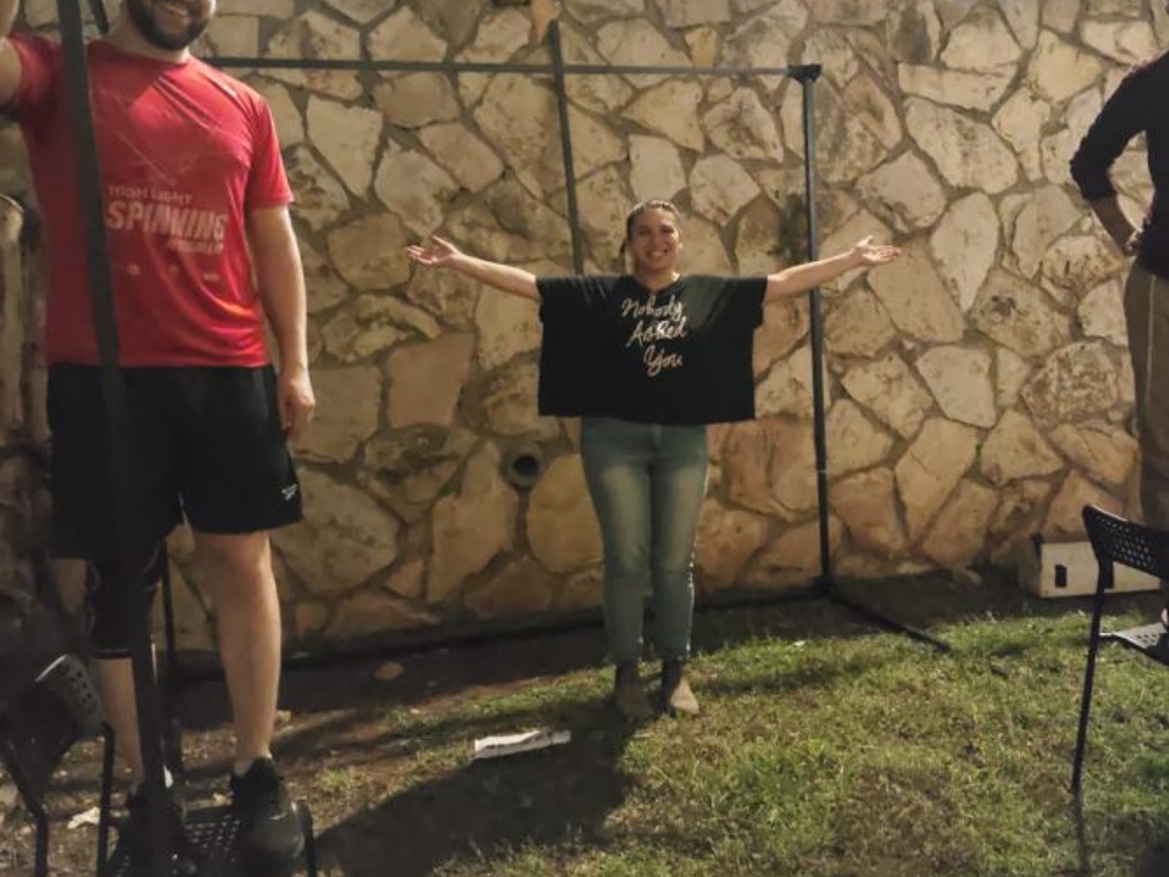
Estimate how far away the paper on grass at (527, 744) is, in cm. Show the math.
Opposite edges: (471, 751), (570, 734)
True span ≈ 27.2 cm
Apparent span = √((570 - 471)² + (751 - 734)²) = 100 px
Focal length ≈ 1170 px
Depth = focal length · true span / apparent span = 1170 · 27.2 / 100 = 318.2 cm
